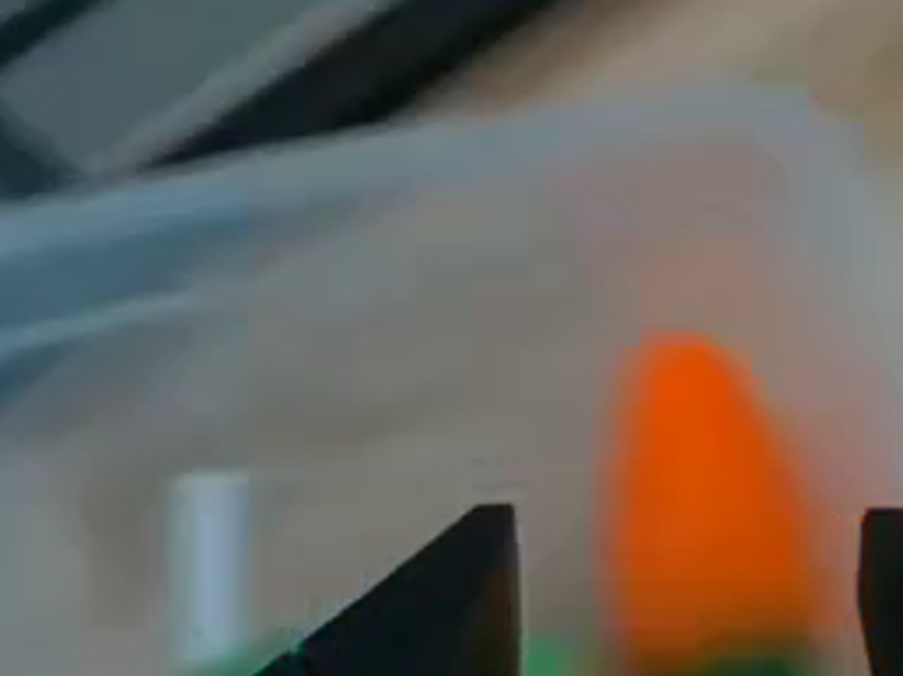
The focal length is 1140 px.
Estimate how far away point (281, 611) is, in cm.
23.9
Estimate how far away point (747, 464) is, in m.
0.20
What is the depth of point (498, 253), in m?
0.26
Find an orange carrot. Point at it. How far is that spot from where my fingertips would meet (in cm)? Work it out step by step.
Where the fingertips would meet: pixel (696, 570), depth: about 11.0 cm
Orange carrot: pixel (708, 502), depth: about 20.1 cm
Forward = object depth - fingertip depth = 20.1 - 11.0 = 9.1 cm
Right of the fingertips: about 1.1 cm
Down from the fingertips: about 0.4 cm
Total distance = sqrt(forward^2 + right^2 + down^2) = sqrt(9.1^2 + 1.1^2 + 0.4^2) = 9.2 cm
